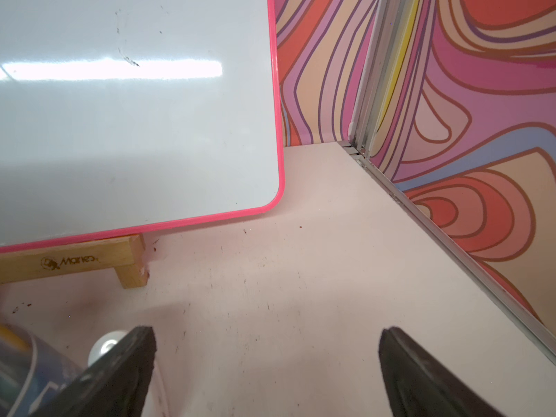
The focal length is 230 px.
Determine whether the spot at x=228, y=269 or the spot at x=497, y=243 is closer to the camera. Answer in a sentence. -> The spot at x=228, y=269 is nearer.
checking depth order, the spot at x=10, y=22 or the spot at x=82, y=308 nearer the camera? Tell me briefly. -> Should be the spot at x=10, y=22.
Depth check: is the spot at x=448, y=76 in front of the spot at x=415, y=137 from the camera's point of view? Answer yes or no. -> yes
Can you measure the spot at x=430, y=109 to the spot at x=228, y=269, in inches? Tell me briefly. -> 13.2 inches
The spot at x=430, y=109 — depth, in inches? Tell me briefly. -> Somewhere near 13.0 inches.
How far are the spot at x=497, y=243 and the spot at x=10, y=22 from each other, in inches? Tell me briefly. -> 18.2 inches
